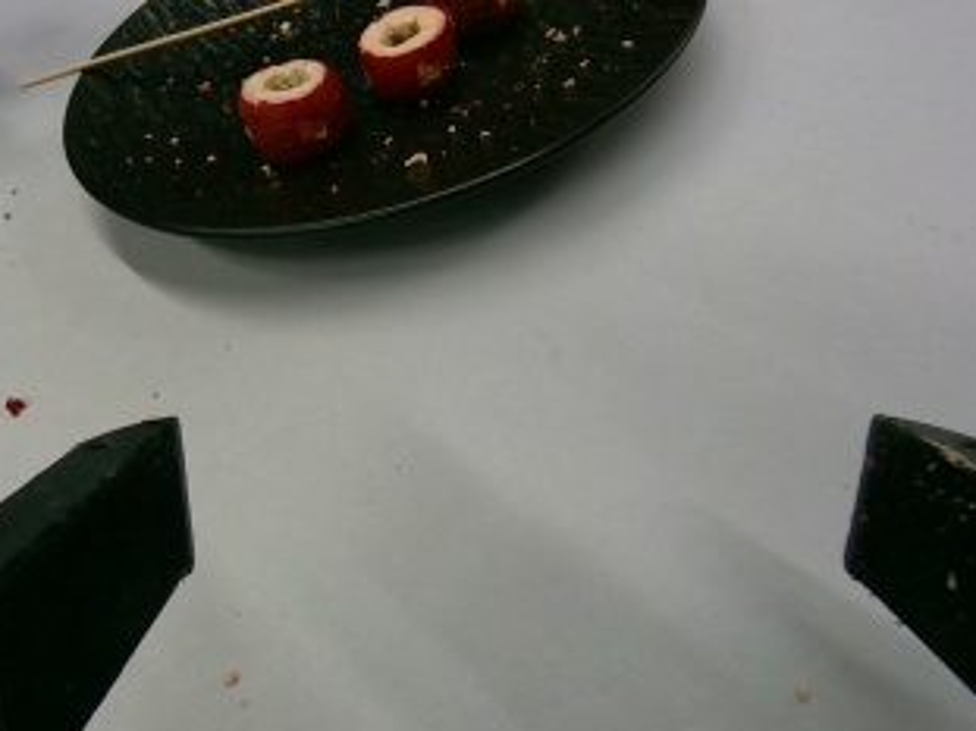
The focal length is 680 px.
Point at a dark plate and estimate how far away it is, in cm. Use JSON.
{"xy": [164, 164], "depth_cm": 20.5}
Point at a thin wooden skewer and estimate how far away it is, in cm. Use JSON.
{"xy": [164, 39], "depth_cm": 25.3}
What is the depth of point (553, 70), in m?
0.197
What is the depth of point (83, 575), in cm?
6.7
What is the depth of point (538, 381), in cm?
15.1
